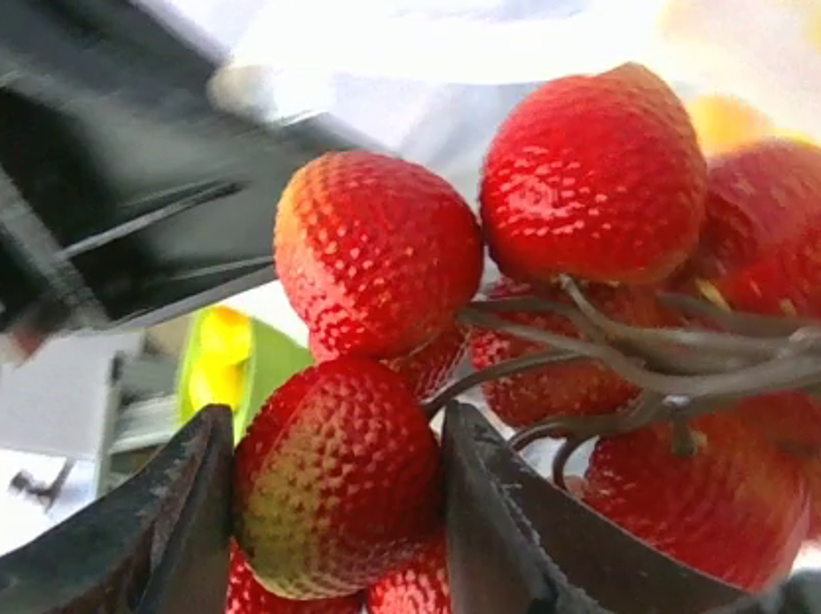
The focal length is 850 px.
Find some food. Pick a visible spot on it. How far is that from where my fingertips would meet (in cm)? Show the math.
Where the fingertips would meet: at (340, 416), depth: about 14.9 cm
Food: at (595, 172), depth: about 13.8 cm
Forward = object depth - fingertip depth = 13.8 - 14.9 = -1.1 cm
Right of the fingertips: about 4.1 cm
Down from the fingertips: about -4.1 cm
Distance = sqrt(forward^2 + right^2 + down^2) = sqrt((-1.1)^2 + 4.1^2 + (-4.1)^2) = 5.9 cm
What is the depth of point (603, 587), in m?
0.07
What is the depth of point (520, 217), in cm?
14.2
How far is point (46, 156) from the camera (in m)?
0.19
